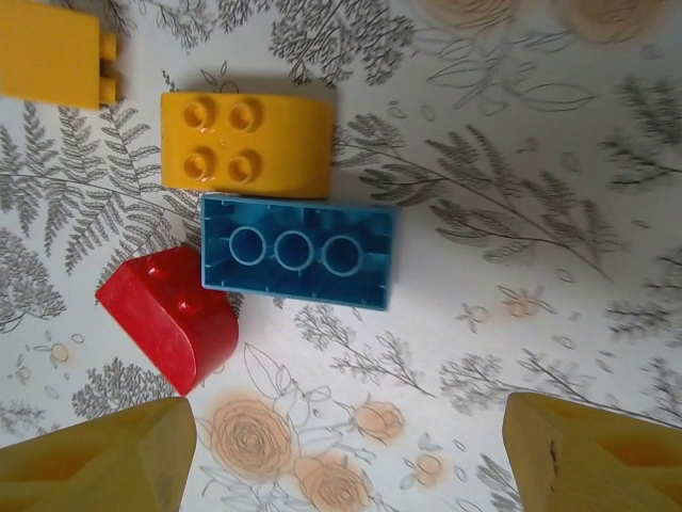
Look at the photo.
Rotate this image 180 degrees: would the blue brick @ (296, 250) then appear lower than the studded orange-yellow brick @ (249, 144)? No
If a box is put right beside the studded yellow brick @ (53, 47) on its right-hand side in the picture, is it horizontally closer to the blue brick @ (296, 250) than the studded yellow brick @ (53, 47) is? Yes
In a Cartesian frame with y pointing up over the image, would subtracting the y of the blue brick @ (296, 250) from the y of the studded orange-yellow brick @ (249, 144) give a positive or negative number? Positive
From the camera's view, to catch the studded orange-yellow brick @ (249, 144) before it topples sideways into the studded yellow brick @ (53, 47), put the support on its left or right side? Left
